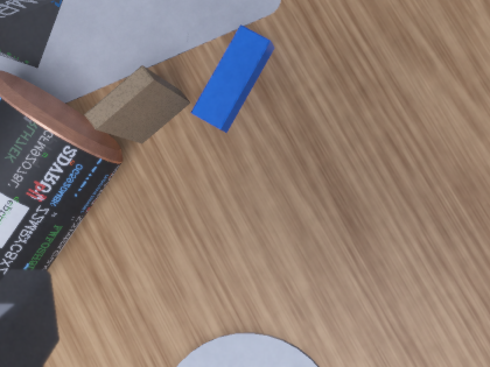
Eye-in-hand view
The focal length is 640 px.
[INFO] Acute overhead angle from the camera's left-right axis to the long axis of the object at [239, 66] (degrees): 60
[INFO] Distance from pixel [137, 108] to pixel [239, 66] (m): 0.06
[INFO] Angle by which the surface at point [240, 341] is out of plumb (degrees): 90
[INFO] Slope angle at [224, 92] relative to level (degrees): 0
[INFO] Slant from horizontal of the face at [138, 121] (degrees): 90
